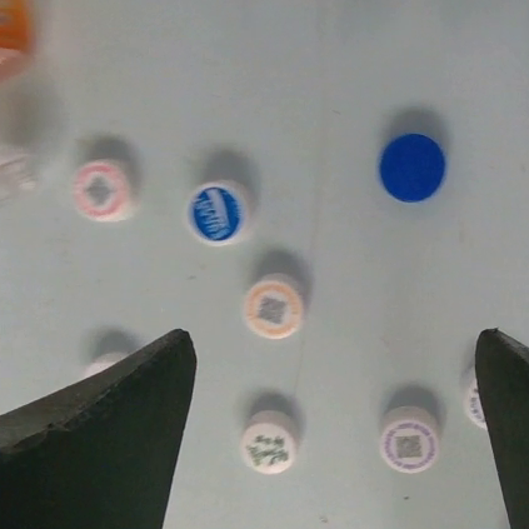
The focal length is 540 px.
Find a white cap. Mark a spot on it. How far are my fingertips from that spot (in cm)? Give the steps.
Where the fingertips would meet: pixel (333, 343), depth: about 14.9 cm
White cap: pixel (410, 439), depth: about 25.3 cm
Ahead = object depth - fingertip depth = 25.3 - 14.9 = 10.4 cm
Right of the fingertips: about 3.6 cm
Down from the fingertips: about 5.8 cm
Straight-line distance = sqrt(ahead^2 + right^2 + down^2) = sqrt(10.4^2 + 3.6^2 + 5.8^2) = 12.4 cm
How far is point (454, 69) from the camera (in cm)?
23.2
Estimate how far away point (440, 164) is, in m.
0.232
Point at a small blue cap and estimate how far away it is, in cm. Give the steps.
Pixel: (414, 159)
Edges: (412, 134), (412, 201)
Span in the image = 201 - 134 = 67 px
Physical span: about 2.9 cm
Distance from the camera = focal length * physical span / span in the image = 540 * 2.9 / 67 = 23.4 cm
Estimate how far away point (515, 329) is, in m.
0.249
